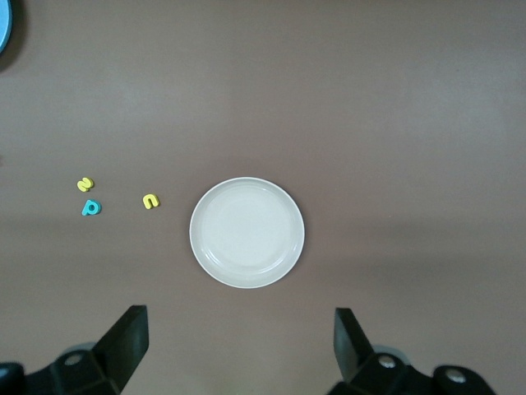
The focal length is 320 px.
depth reading for the plate at <247, 230>	0.567 metres
the plate at <247, 230>_width	0.199 metres
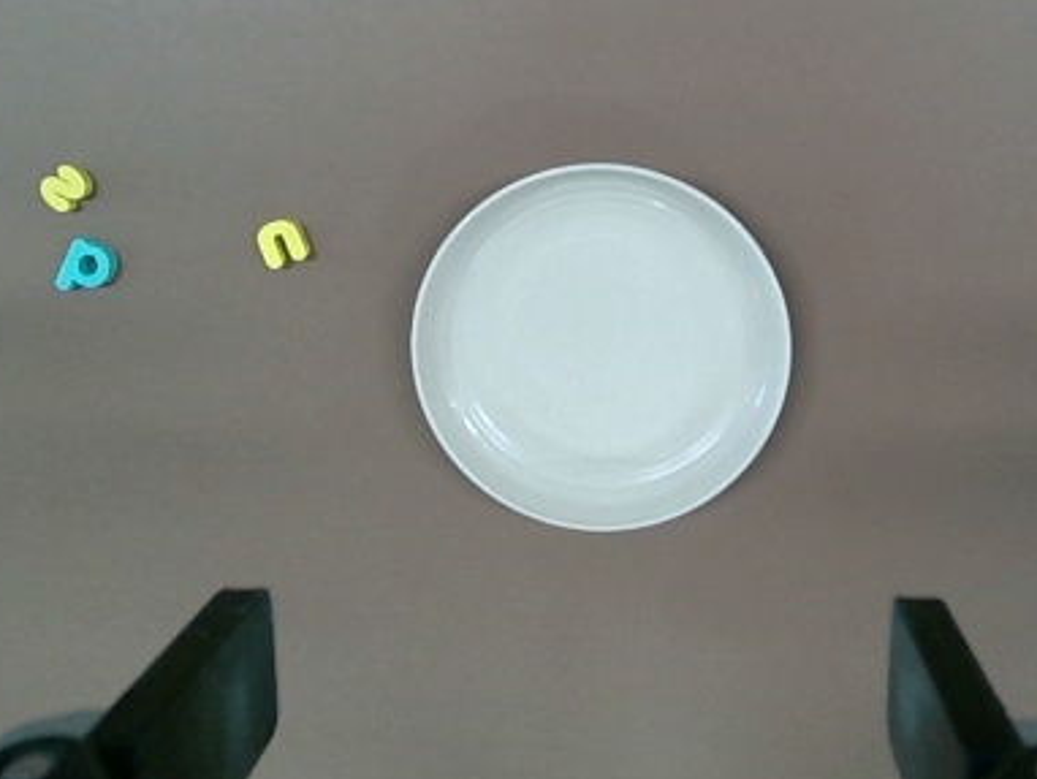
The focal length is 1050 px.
depth reading for the plate at <604, 335>	0.566 metres
